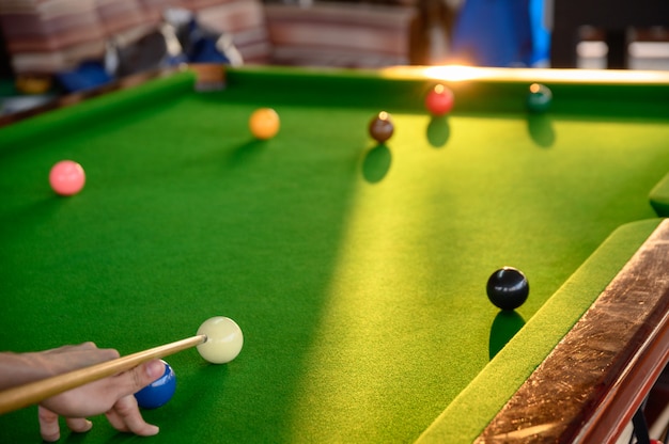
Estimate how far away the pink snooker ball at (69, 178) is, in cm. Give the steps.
Edge pixels: (48, 178), (85, 178)
Real span ≈ 10.5 cm
Apparent span = 85 - 48 = 37 px
Focal length ≈ 790 px
Depth = focal length × real span / apparent span = 790 × 10.5 / 37 = 224.2 cm
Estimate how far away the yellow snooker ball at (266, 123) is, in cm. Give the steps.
Edge pixels: (264, 107), (264, 139)
Real span ≈ 10.6 cm
Apparent span = 139 - 107 = 32 px
Depth = focal length × real span / apparent span = 790 × 10.6 / 32 = 261.7 cm
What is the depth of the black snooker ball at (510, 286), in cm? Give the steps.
Edge pixels: (485, 288), (529, 288)
Real span ≈ 7.8 cm
Apparent span = 529 - 485 = 44 px
Depth = focal length × real span / apparent span = 790 × 7.8 / 44 = 140.0 cm
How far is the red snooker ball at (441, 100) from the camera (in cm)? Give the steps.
Edge pixels: (439, 83), (439, 116)
Real span ≈ 11.1 cm
Apparent span = 116 - 83 = 33 px
Depth = focal length × real span / apparent span = 790 × 11.1 / 33 = 265.7 cm
